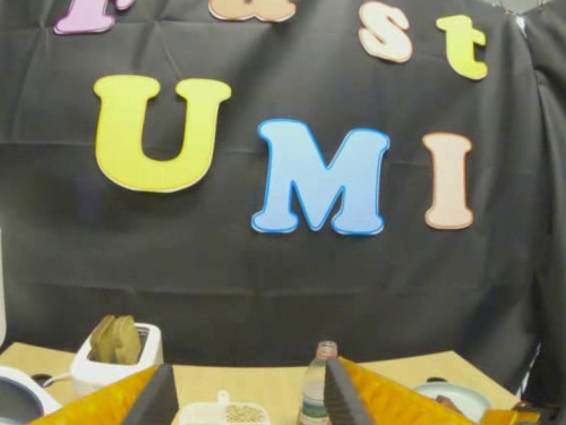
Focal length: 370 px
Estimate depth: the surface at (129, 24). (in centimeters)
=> Its depth is about 52.3 cm.
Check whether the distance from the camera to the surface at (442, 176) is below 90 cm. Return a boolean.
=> True
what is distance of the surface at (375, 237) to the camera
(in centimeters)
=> Roughly 64.6 cm from the viewpoint.
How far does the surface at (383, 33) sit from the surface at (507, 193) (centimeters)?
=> Somewhere around 47.7 cm.
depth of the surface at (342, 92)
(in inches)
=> Somewhere near 23.9 in.
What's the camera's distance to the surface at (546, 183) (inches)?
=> I'd estimate 29.4 in.
